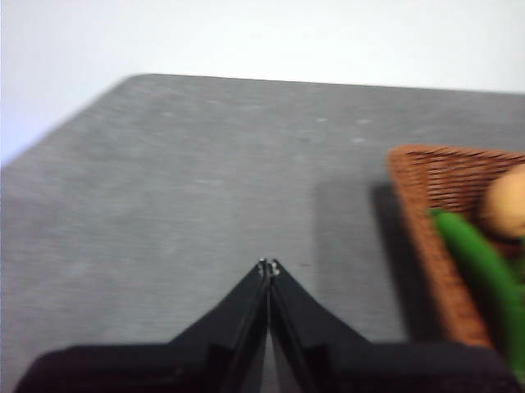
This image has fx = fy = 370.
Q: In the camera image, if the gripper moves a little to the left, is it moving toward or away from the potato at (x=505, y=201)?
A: away from
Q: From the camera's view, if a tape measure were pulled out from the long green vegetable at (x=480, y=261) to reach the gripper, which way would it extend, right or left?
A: left
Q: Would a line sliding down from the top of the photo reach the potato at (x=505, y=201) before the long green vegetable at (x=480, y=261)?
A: yes
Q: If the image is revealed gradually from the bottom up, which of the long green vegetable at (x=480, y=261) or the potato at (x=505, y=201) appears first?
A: the long green vegetable
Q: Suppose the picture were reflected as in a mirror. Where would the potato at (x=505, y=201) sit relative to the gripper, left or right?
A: left
